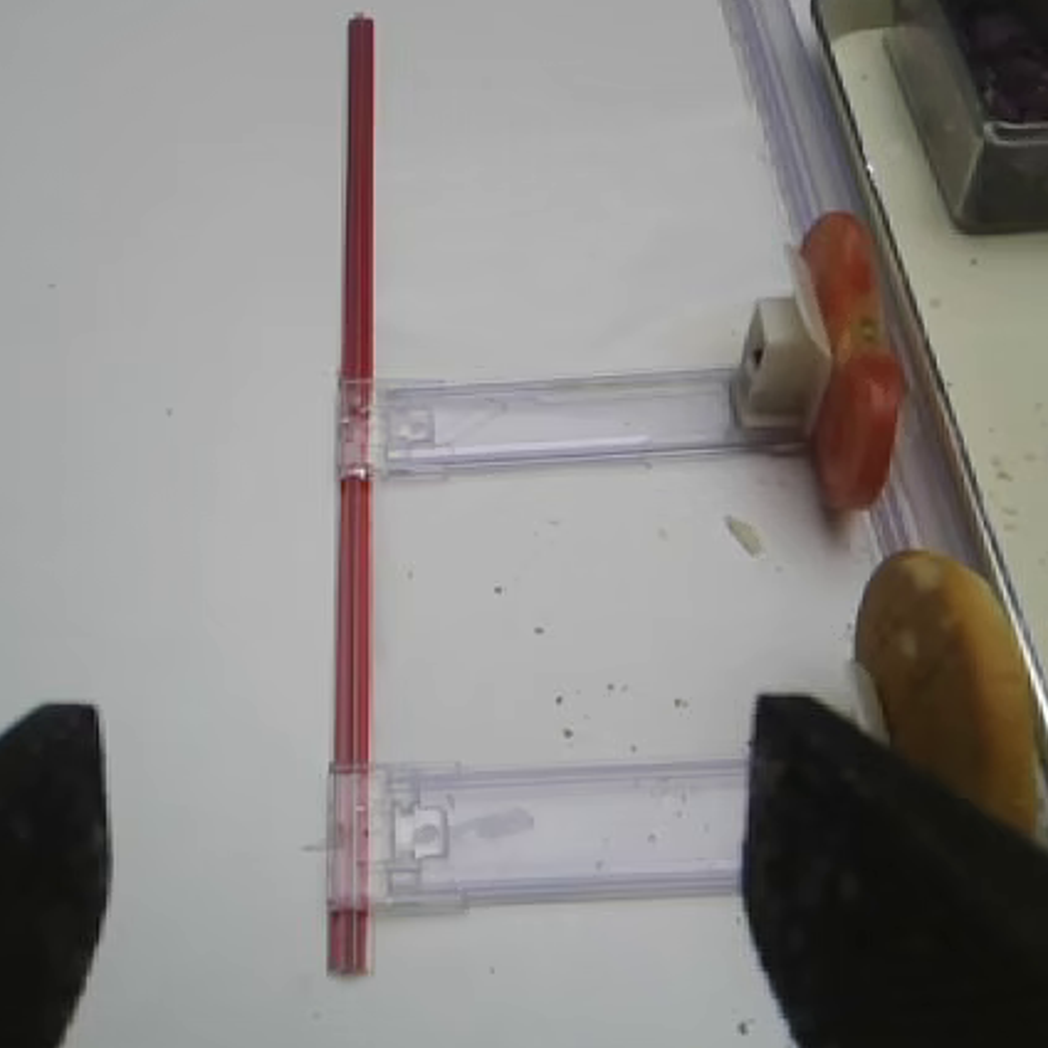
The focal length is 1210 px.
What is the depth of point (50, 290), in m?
0.460
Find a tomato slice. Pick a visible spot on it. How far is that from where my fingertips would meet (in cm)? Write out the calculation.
Where the fingertips would meet: pixel (428, 784), depth ~ 12.1 cm
Tomato slice: pixel (856, 423), depth ~ 34.2 cm
Forward = object depth - fingertip depth = 34.2 - 12.1 = 22.1 cm
Right of the fingertips ~ 12.2 cm
Down from the fingertips ~ -5.1 cm
Total distance = sqrt(forward**2 + right**2 + down**2) = sqrt(22.1**2 + 12.2**2 + (-5.1)**2) = 25.8 cm
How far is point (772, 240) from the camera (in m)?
0.446
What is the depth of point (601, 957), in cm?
31.4
